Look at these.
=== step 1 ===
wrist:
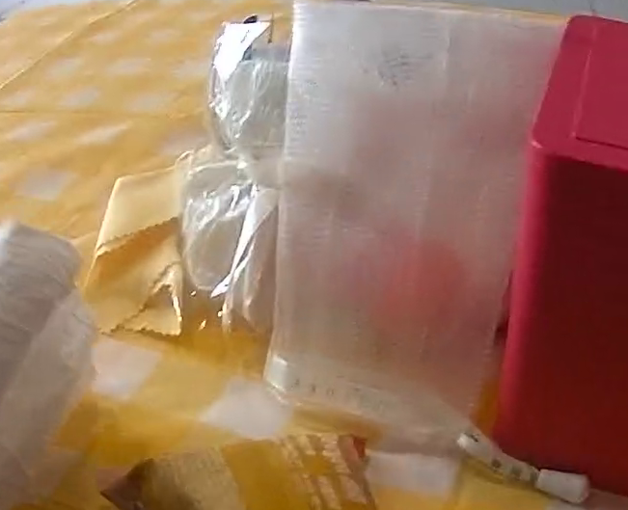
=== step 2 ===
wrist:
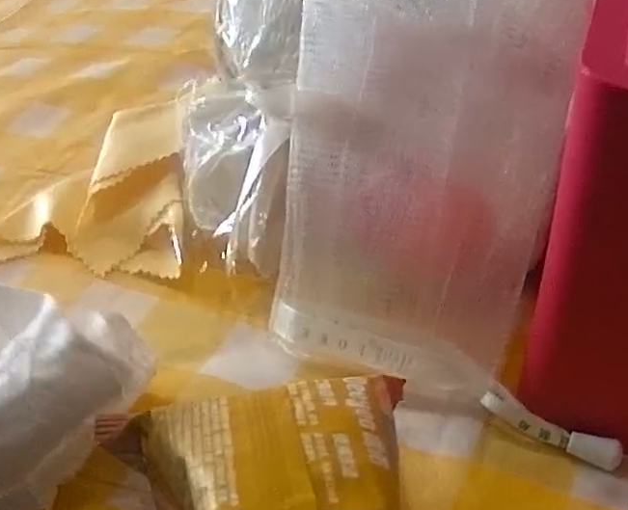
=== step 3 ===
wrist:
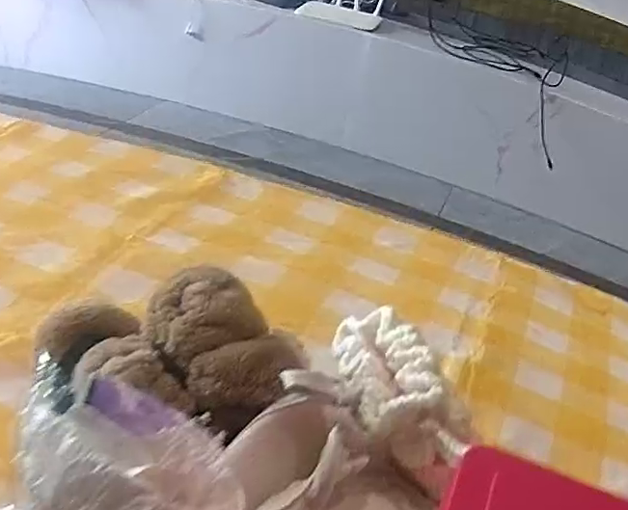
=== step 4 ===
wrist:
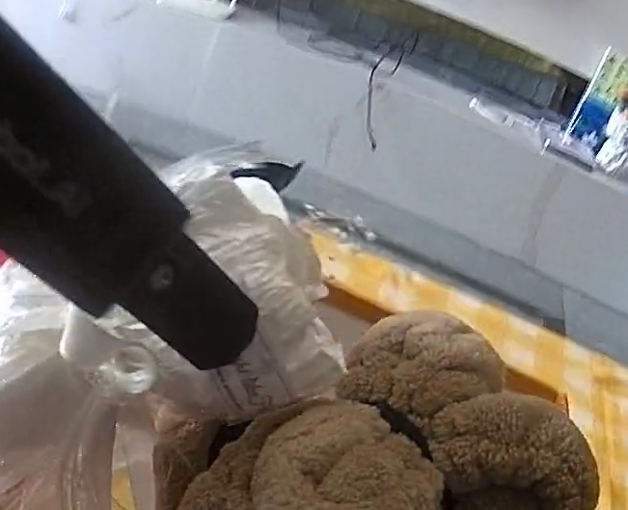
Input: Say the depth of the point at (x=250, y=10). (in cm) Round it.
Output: around 188 cm
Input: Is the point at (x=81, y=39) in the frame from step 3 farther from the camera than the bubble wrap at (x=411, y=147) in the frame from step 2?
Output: yes
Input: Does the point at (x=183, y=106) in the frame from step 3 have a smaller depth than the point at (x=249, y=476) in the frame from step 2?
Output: no
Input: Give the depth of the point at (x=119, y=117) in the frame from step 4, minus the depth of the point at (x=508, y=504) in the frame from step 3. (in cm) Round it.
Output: 164 cm
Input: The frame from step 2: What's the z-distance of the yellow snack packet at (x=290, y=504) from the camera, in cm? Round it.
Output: around 13 cm
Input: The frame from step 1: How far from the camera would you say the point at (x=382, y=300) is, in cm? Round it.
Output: around 24 cm
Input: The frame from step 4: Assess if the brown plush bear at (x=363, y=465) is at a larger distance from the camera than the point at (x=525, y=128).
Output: no
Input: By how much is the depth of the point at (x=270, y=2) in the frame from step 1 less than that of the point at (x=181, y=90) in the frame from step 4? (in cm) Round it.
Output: 121 cm
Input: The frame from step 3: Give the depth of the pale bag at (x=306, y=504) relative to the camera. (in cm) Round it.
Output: around 26 cm
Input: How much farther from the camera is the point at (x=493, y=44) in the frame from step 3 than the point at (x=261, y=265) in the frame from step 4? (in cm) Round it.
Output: 154 cm
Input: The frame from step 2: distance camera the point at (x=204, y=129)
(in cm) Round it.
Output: around 27 cm
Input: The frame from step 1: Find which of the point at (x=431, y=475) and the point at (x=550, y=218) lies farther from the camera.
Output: the point at (x=431, y=475)
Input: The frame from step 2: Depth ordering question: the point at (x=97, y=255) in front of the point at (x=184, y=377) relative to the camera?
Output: no
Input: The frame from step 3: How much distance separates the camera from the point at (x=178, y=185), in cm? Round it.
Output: around 55 cm
